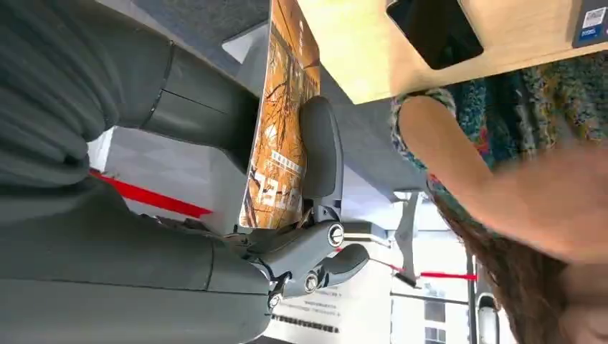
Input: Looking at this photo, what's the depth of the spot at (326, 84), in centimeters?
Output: Estimated at 187.8 centimeters.
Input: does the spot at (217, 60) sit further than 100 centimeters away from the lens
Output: yes
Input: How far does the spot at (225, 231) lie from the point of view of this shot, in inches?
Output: The depth is 45.8 inches.
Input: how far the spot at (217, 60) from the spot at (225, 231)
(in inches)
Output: Around 44.2 inches.
